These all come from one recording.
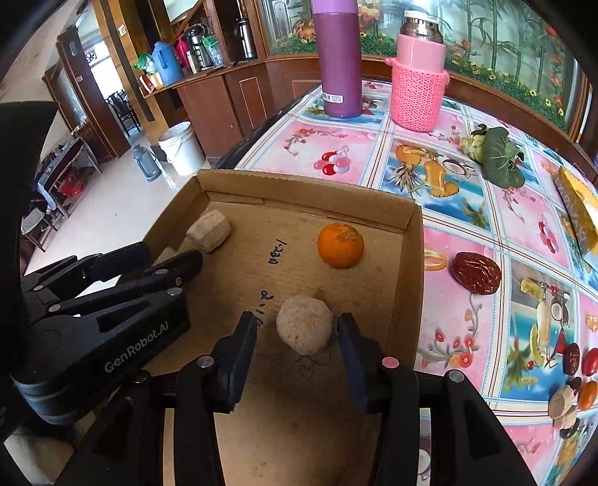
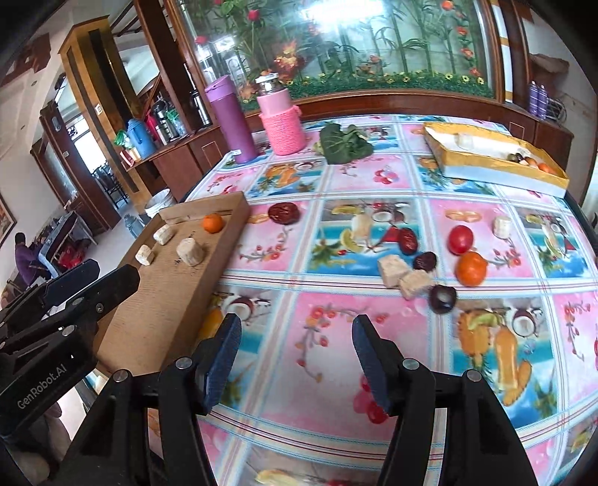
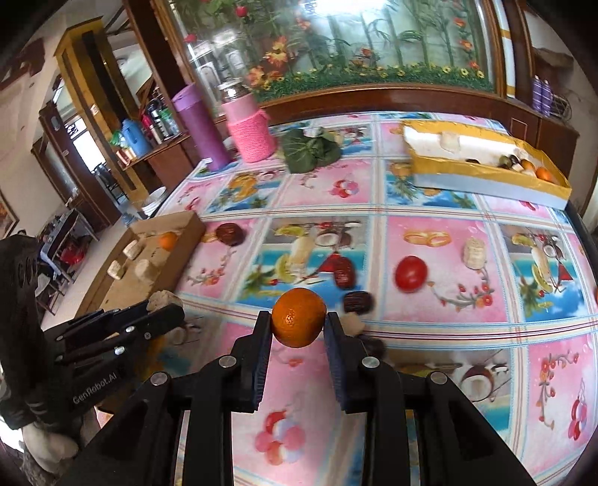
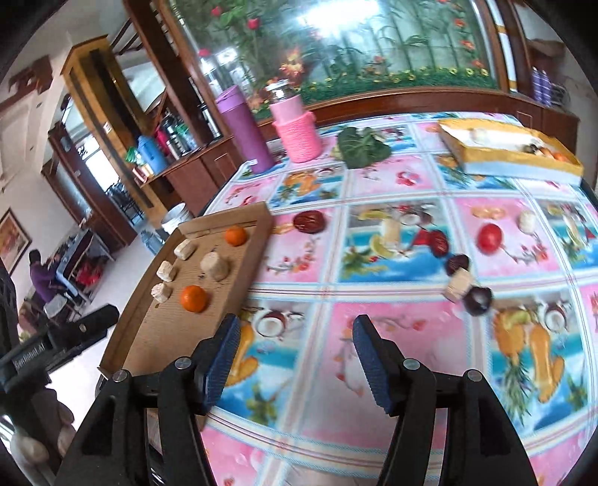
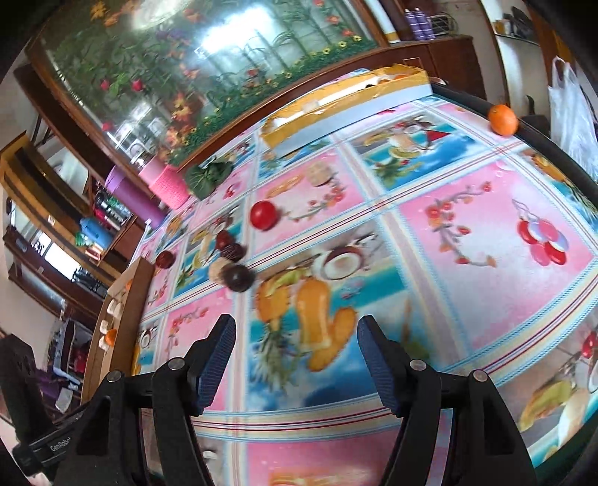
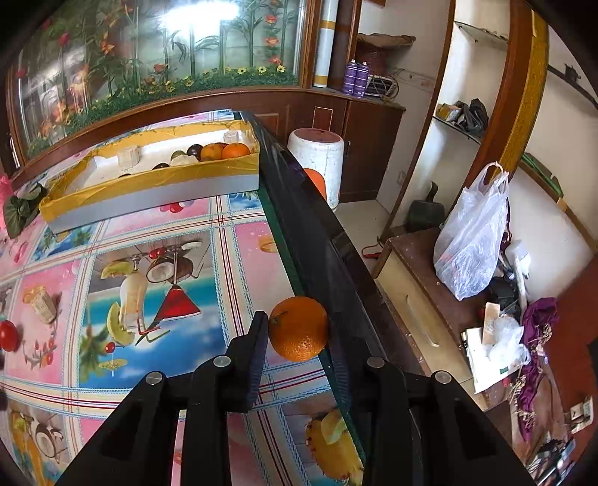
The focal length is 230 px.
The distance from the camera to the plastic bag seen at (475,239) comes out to 22 inches.
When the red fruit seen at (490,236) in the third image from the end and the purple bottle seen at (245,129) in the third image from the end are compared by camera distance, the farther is the purple bottle.
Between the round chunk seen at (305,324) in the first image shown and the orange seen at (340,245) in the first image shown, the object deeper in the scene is the orange.
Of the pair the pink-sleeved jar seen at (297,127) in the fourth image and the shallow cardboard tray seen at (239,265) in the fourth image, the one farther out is the pink-sleeved jar.
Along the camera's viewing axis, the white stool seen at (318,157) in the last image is 38 inches out.
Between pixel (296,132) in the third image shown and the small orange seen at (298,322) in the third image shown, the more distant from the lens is pixel (296,132) in the third image shown.
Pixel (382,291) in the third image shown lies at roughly 8 inches from the camera.
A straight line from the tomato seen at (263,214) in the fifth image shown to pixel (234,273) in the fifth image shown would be 3 inches long.
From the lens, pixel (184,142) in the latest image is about 12 inches away.
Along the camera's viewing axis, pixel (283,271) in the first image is 7 inches out.
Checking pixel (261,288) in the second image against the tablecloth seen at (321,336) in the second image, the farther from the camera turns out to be pixel (261,288) in the second image.
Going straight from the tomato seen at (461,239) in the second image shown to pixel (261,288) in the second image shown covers 9 inches.
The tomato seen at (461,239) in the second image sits 7 inches from the camera.
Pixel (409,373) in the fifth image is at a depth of 3 inches.
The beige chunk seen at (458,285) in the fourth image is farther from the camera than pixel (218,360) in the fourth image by 3 inches.
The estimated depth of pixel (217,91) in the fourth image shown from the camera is 46 inches.
